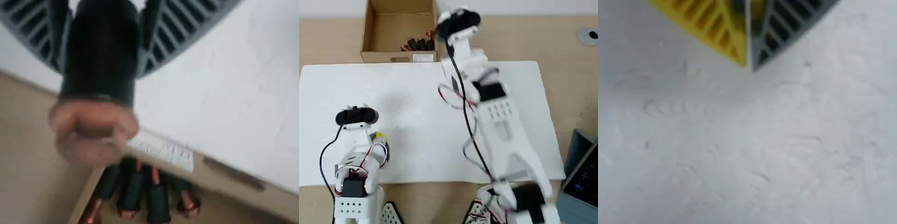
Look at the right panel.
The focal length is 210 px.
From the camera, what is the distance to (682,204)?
148 mm

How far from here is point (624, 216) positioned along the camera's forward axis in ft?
0.473

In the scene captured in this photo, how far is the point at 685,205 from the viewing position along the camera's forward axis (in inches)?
5.81
